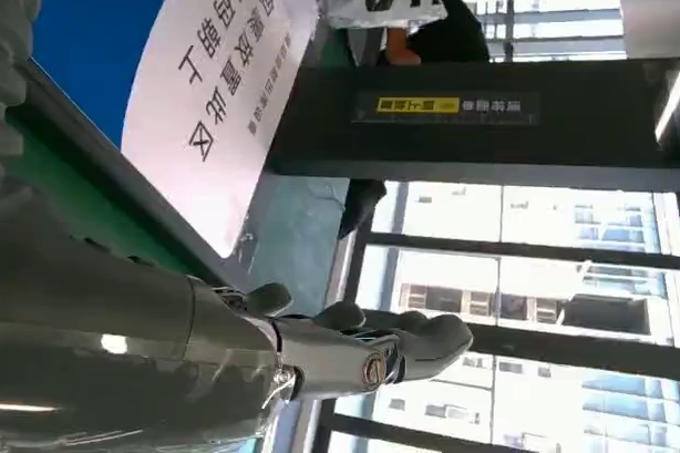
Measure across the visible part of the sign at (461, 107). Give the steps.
Physical size ≈ 17.8 cm
Opposite edges: (357, 107), (538, 107)
Size in pixels = 538 − 357 = 181 px
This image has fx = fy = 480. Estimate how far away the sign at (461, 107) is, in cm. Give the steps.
Distance = focal length × physical size ÷ size in pixels = 480 × 17.8 ÷ 181 = 47.2 cm
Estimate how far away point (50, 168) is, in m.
0.27
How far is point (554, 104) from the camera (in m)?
0.45
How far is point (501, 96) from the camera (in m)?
0.47
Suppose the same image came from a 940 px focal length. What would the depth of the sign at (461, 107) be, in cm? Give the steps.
Distance = focal length × physical size ÷ size in pixels = 940 × 17.8 ÷ 181 = 92.4 cm
